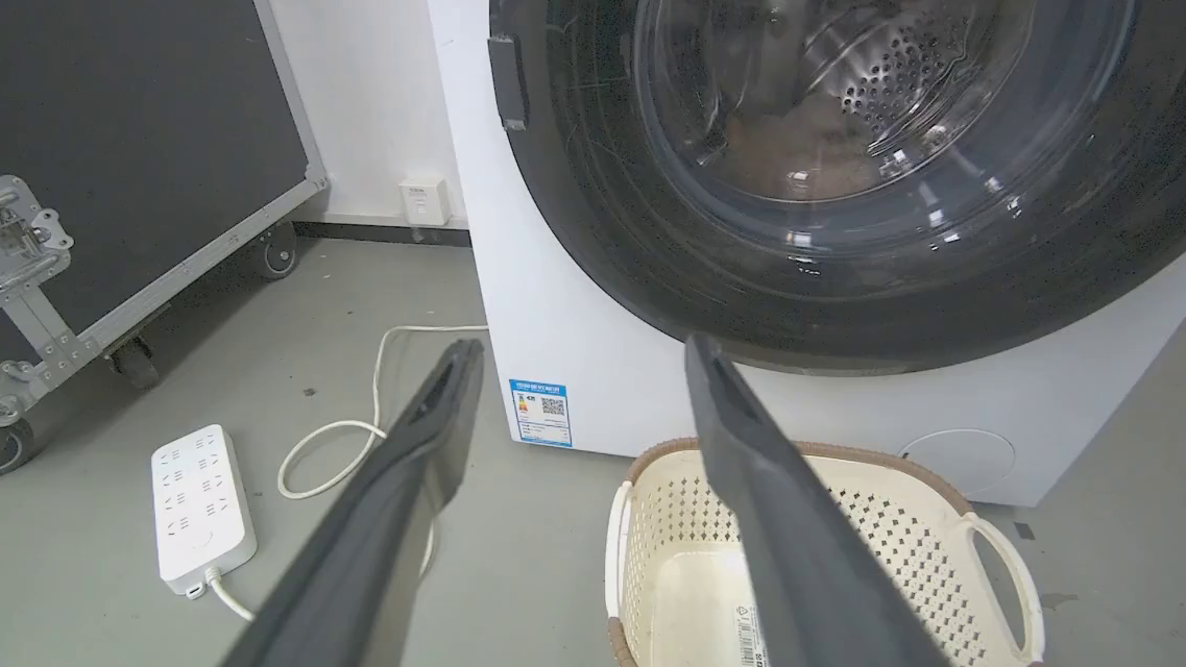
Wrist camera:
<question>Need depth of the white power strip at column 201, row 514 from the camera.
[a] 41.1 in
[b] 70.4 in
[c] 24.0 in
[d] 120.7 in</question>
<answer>c</answer>
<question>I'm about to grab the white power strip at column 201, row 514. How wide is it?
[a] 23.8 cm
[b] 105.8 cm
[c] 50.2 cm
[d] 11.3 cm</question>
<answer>d</answer>
